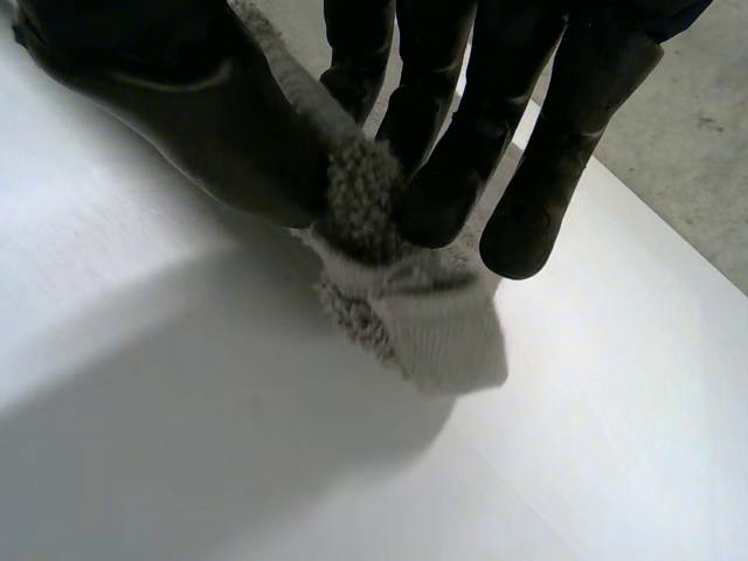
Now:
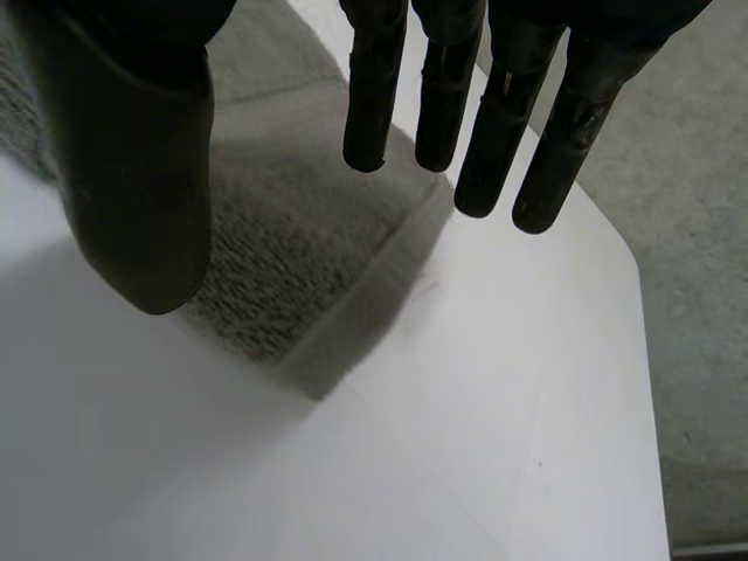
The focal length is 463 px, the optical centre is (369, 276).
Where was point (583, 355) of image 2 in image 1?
[746, 453]
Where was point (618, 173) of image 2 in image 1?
[741, 236]
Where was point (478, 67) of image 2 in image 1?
hidden
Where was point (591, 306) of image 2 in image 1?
[741, 392]
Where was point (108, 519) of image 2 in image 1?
out of view
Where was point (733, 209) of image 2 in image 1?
out of view
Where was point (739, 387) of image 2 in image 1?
out of view
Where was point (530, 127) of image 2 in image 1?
[634, 195]
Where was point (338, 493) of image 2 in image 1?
out of view
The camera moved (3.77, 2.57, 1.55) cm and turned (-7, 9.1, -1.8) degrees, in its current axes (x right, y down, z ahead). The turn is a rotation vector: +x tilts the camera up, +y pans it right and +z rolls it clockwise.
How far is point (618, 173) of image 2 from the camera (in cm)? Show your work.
Same point in image 1: (741, 236)
Lens distortion: small
With the camera's turn undone = (741, 236) rotated by (7, -9.1, 1.8) degrees = (639, 195)
Disparity in y = 195 - 173 = 22 px
Pixels from centre = 195 - 276 = -81 px
Depth = (focal length * move down - pixels from centre * move ahead) / disparity = (463 * 2.57 - (-81) * 1.55) / 22 = (1189.91 - (-125.55)) / 22 = 1315.46 / 22 = 59.8 cm
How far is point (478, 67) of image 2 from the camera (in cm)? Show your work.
Same point in image 1: hidden, so can't triangulate
Estimated depth: about 59.9 cm
